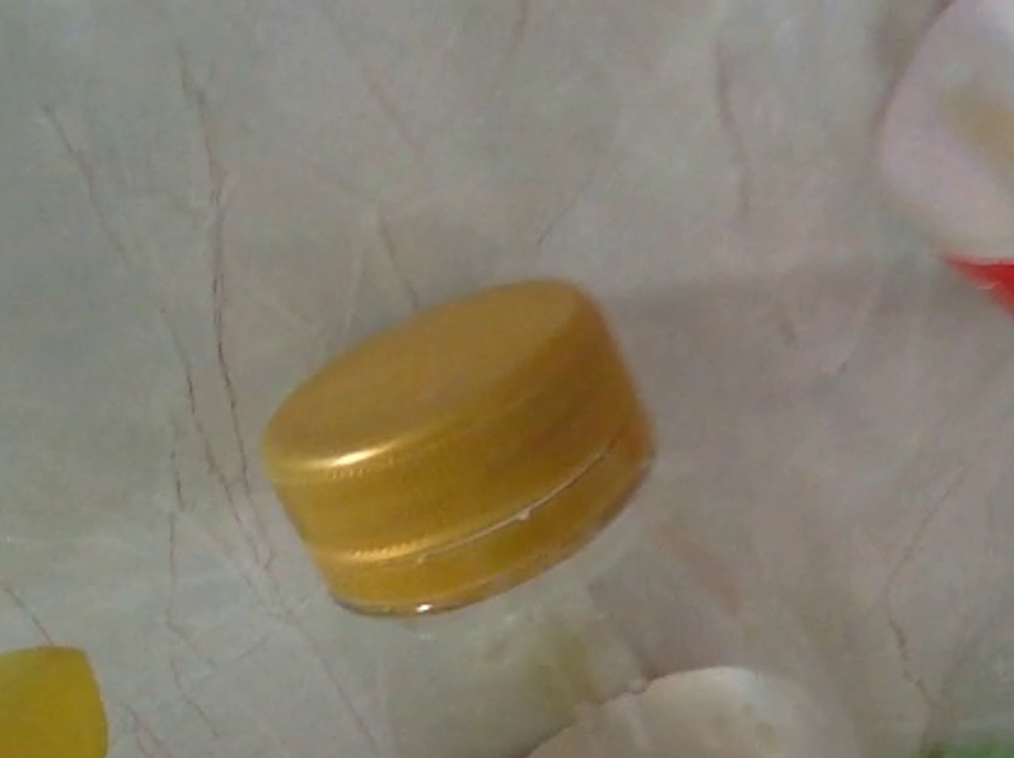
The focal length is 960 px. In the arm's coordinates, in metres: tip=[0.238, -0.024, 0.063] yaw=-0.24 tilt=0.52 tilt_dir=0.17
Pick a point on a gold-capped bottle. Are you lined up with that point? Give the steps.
Gold-capped bottle: pixel (458, 443)
Going straight down, the gripper lands at: (419, 513)
Offset right in the picture ≈ -0.010 m, ignoring height (the point only appears right of the landing spot because of the viewpoint)
Offset up in the picture ≈ 0.026 m
Picture right, in the arm's axes = (cos(yaw), sin(yaw)) = (cos(-0.24), sin(-0.24)) = (0.971, -0.238)
Picture up, in the arm's axes = (-sin(yaw), cos(yaw)) = (0.238, 0.971)
Move = offset right × picture right + offset up × picture up = -0.010 × (0.971, -0.238) + 0.026 × (0.238, 0.971) = (-0.004, 0.028) m
Goal = tip + move = (0.238, -0.024) + (-0.004, 0.028) = (0.234, 0.004) m
Length of the move = √((-0.004)² + 0.028²) = 0.028 m
Lined up (within 0.02 m)? 0.028 ≥ 0.02, so no
